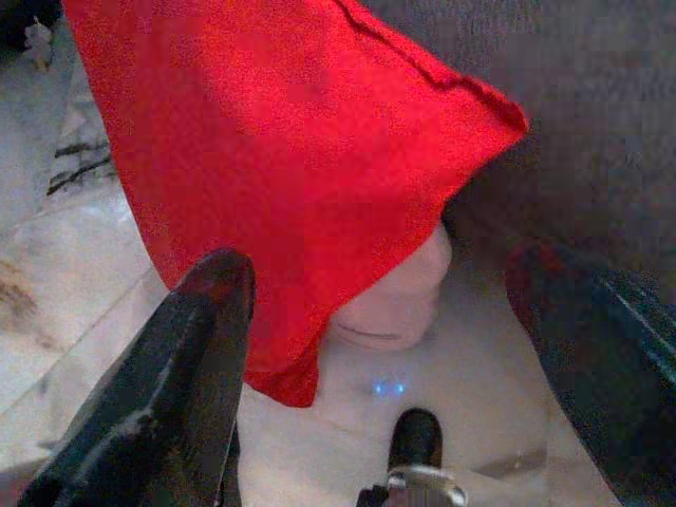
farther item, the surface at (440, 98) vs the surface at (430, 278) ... The surface at (430, 278).
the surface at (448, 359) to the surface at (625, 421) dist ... 0.60 m.
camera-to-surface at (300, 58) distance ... 0.24 m.
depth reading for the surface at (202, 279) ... 0.08 m.
